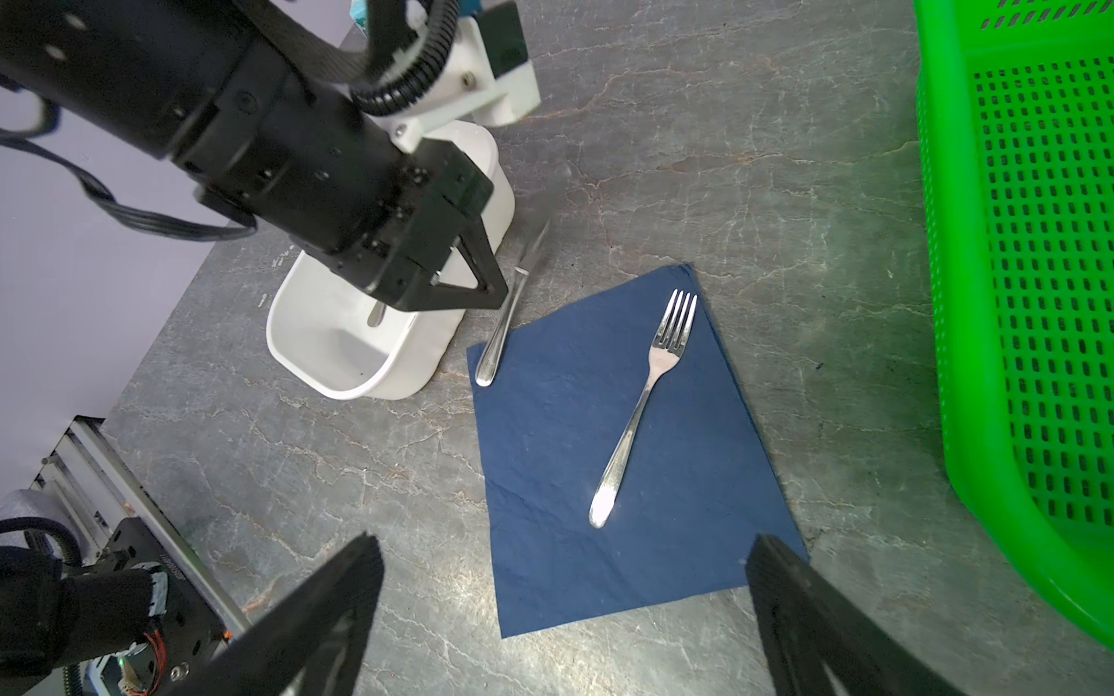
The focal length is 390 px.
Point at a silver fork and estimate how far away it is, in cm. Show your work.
Position in the image: (671, 339)
Edges: (594, 527), (689, 293)
Span in the image = √((689 − 594)² + (527 − 293)²) = 253 px
Physical span ≈ 17.2 cm
Depth = focal length × physical span ÷ span in the image = 390 × 17.2 ÷ 253 = 26.5 cm
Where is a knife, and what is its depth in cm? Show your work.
Position in the image: (547, 201)
Edges: (479, 385), (563, 164)
Span in the image = √((563 − 479)² + (385 − 164)²) = 236 px
Physical span ≈ 21.4 cm
Depth = focal length × physical span ÷ span in the image = 390 × 21.4 ÷ 236 = 35.4 cm
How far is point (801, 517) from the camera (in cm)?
23.4
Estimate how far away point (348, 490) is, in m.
0.344
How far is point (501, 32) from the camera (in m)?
0.187
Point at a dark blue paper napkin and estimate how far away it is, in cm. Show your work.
Position in the image: (702, 496)
Edges: (488, 512), (746, 408)
Span in the image = √((746 − 488)² + (512 − 408)²) = 278 px
Physical span ≈ 19.7 cm
Depth = focal length × physical span ÷ span in the image = 390 × 19.7 ÷ 278 = 27.6 cm
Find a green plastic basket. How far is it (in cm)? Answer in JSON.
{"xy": [1015, 107], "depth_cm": 26.1}
